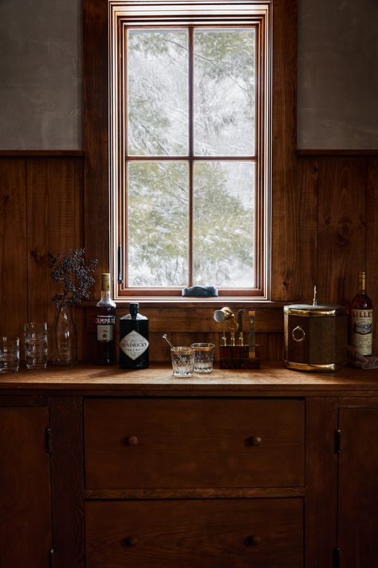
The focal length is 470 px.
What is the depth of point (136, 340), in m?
1.940
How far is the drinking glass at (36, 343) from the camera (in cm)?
200.8
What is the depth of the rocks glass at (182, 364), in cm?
183.4
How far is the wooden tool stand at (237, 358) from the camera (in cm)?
197.9
